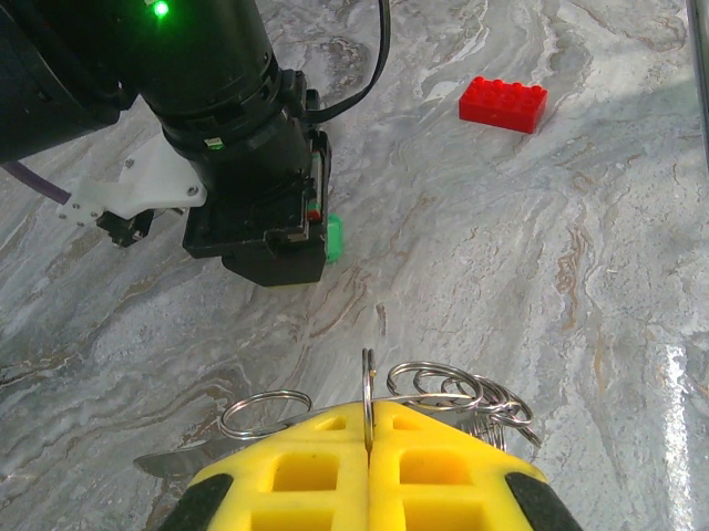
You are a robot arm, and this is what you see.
(1) Determine the physical width of the red block. Use cm. No need to be exact.
Solution: 4 cm
(2) Estimate the camera's range to the red block. Use cm. No need to be exact.
Solution: 35 cm
(3) Estimate the physical length of the red block from the picture. Use cm. No need to be exact.
Solution: 7 cm
